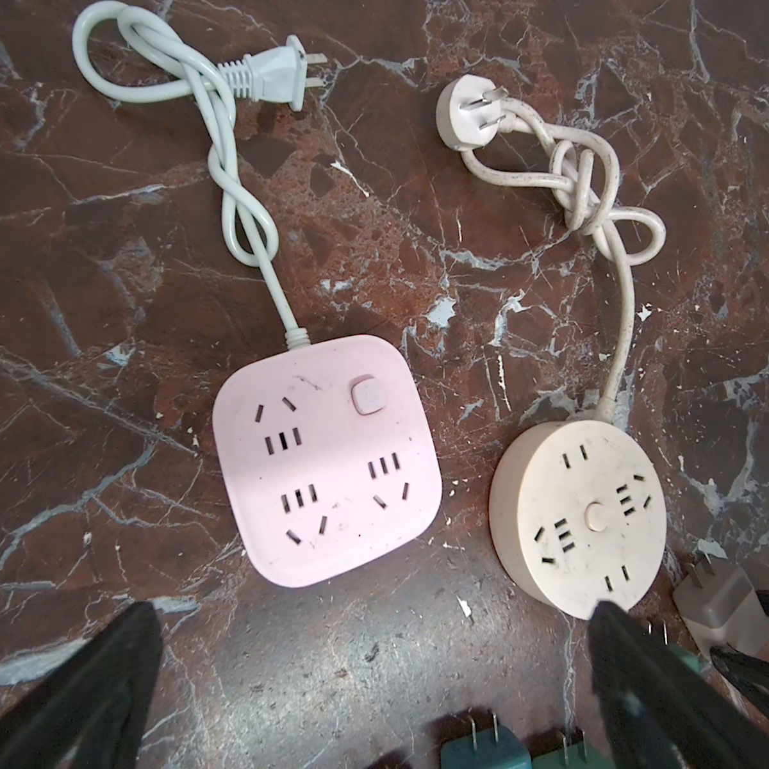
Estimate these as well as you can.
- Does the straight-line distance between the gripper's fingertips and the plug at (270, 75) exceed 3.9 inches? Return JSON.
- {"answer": true}
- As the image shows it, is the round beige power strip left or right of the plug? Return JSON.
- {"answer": "right"}
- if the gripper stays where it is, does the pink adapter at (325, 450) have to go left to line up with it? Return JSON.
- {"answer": false}
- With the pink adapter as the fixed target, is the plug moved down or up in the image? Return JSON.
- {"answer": "down"}
